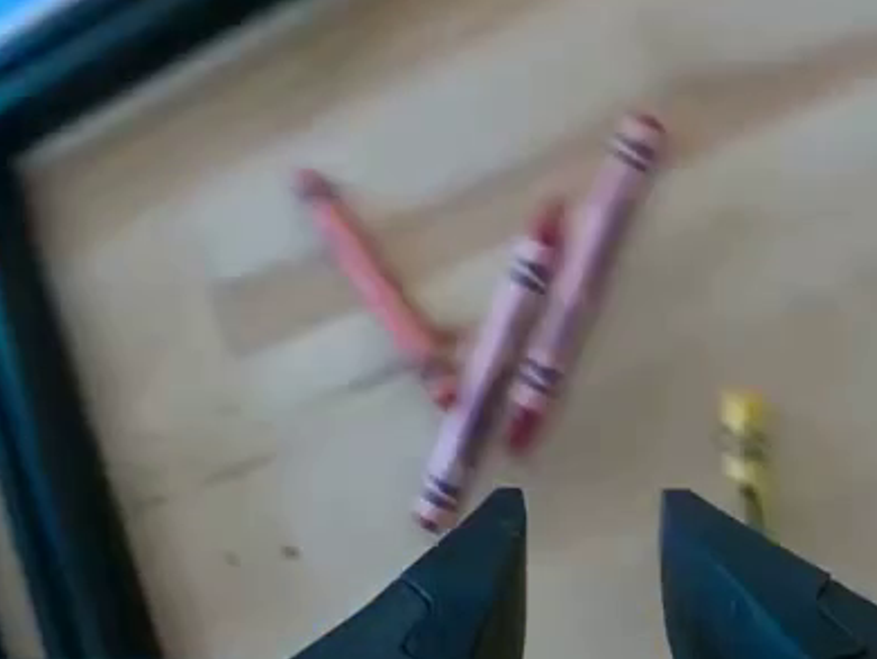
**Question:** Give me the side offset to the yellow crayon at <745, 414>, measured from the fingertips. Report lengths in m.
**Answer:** right by 0.042 m

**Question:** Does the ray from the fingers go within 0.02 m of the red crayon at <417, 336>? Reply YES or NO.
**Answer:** NO

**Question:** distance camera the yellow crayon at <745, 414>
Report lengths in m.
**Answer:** ~0.178 m

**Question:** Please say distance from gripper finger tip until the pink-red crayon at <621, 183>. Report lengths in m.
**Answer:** ~0.110 m

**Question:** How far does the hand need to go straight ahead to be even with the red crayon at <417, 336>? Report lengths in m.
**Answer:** ~0.096 m

